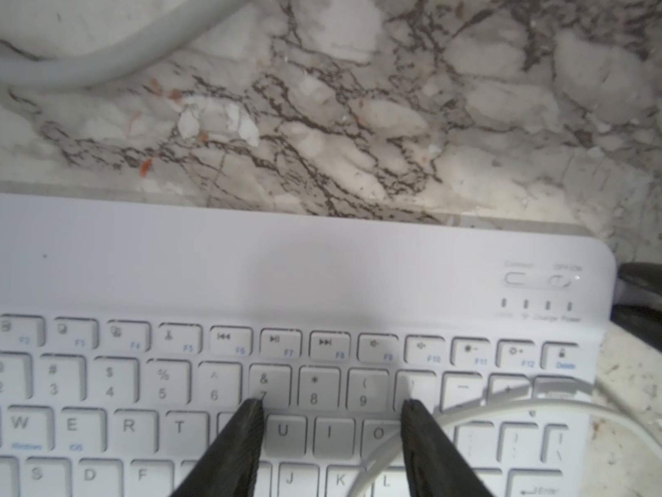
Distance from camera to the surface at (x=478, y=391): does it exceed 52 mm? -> Yep
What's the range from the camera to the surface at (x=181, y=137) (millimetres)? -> 92 mm
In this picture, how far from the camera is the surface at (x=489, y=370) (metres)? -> 0.100 m
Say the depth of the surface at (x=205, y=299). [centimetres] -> 9.2 cm
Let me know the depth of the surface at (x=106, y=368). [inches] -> 3.6 in
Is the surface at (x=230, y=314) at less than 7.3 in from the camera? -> Yep
